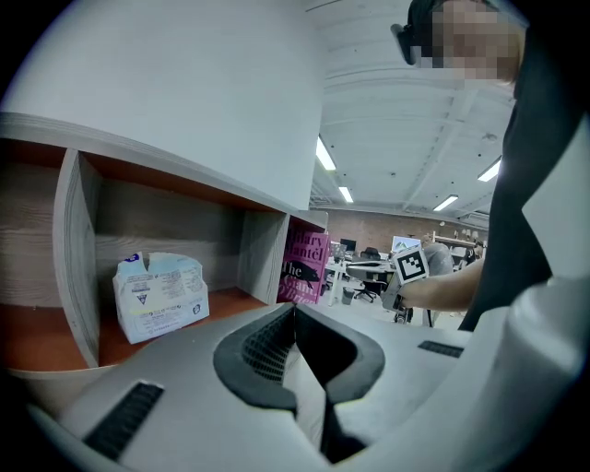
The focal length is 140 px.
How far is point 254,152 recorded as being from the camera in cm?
32.8

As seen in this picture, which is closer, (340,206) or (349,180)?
(349,180)

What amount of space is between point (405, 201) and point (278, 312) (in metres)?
4.89

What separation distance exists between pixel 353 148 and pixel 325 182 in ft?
5.21

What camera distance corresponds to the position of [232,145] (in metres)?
0.27

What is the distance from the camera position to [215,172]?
246mm

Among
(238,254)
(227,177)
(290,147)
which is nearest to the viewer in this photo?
(227,177)

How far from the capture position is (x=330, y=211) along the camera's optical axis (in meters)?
4.75

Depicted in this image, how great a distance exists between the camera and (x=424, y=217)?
11.235ft

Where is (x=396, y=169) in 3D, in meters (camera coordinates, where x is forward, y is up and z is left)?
(2.292, 1.344, -2.048)

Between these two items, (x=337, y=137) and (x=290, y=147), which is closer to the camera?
(x=290, y=147)

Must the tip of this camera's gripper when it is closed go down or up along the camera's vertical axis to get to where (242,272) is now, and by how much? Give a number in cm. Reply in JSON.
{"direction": "down", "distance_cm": 3.9}

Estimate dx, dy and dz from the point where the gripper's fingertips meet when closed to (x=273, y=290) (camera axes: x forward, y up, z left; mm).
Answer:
(172, -64, 55)

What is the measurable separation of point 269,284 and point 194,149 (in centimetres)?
30.9

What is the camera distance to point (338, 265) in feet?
8.50

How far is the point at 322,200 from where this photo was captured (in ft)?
14.73

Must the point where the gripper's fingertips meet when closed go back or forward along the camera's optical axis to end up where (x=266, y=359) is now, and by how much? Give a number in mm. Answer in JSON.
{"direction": "back", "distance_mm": 39}

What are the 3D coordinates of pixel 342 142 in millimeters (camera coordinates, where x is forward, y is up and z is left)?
(1999, 1551, -782)

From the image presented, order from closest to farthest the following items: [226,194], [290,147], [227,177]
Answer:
[226,194] → [227,177] → [290,147]

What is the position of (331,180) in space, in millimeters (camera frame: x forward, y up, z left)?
(3255, 1373, -892)

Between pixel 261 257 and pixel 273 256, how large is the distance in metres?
0.03

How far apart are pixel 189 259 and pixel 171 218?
8.6 cm

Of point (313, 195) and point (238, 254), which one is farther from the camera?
point (313, 195)

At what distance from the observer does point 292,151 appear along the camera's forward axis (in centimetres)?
47.1

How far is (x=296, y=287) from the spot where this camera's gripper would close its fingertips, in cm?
35.8

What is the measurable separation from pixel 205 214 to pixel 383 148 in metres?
2.70

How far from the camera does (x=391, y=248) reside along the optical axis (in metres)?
3.76
